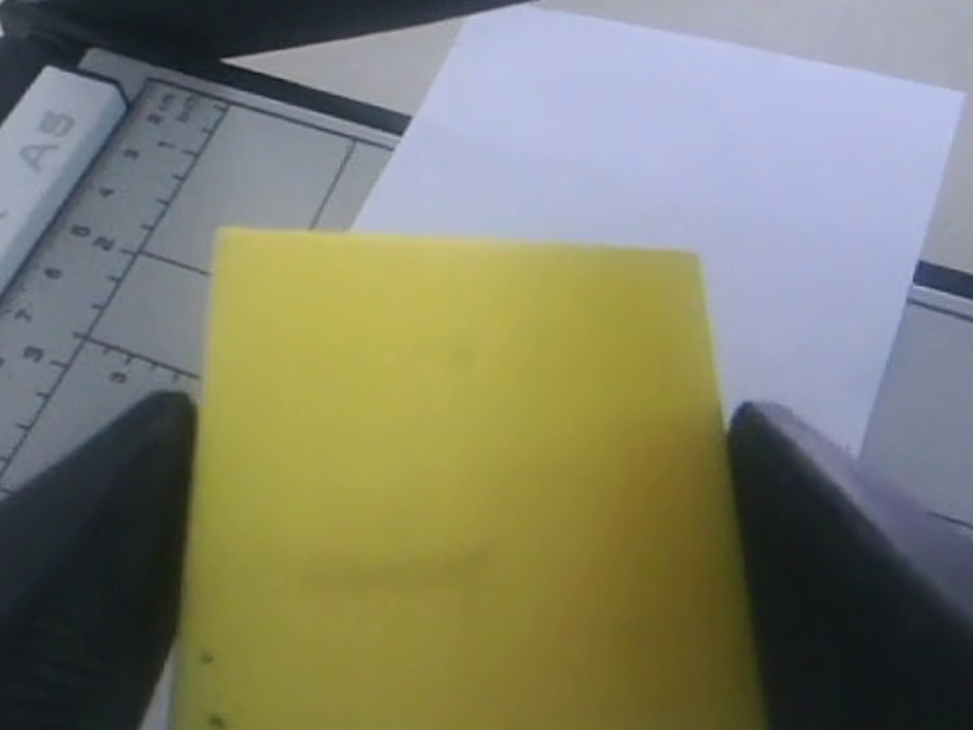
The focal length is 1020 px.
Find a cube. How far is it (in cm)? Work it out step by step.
Position in the image: (459, 411)
Endpoints: (191, 504), (731, 504)
Size in the image = 731 - 191 = 540 px
Actual size ≈ 5.6 cm
Distance = focal length · actual size / size in the image = 1020 · 5.6 / 540 = 10.6 cm
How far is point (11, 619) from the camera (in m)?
0.070
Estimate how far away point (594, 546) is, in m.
0.103
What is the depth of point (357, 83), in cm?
26.9
